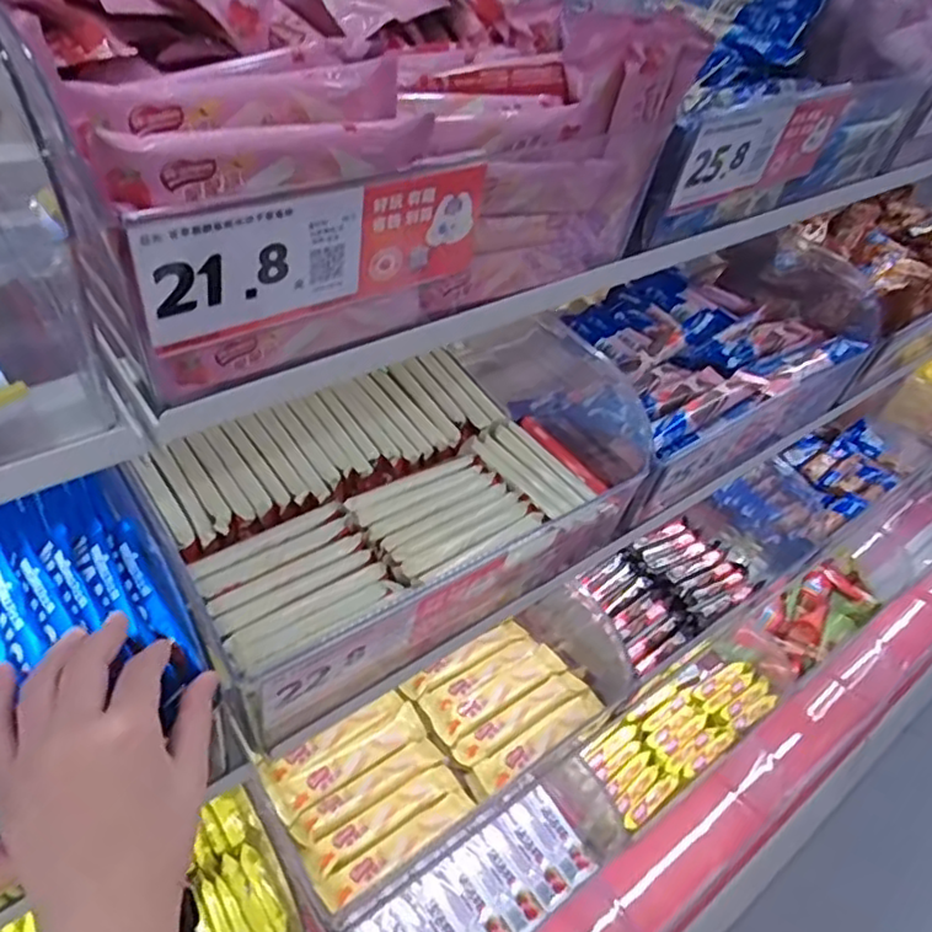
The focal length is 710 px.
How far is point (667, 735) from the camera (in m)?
0.92
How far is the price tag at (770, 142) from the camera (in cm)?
49.2
